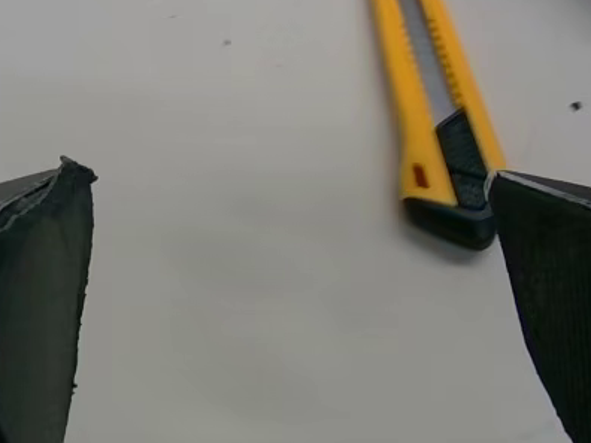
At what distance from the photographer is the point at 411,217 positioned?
215mm

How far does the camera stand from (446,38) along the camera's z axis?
0.825 feet

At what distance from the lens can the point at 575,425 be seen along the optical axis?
0.078m

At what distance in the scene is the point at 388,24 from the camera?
0.869 feet

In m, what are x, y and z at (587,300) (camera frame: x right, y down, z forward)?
(0.036, 0.010, 0.074)

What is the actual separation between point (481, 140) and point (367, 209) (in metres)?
0.048

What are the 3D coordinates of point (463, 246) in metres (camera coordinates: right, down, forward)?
(0.056, 0.009, 0.202)

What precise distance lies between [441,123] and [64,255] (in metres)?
0.178

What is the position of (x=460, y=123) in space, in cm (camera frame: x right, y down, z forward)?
(6.2, -3.7, 22.6)

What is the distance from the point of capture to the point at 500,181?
10.0 centimetres

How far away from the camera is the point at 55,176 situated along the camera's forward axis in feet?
0.272

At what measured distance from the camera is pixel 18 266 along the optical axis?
0.062 metres

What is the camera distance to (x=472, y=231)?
19.8cm

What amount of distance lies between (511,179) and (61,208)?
0.069 metres

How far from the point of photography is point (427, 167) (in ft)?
0.714
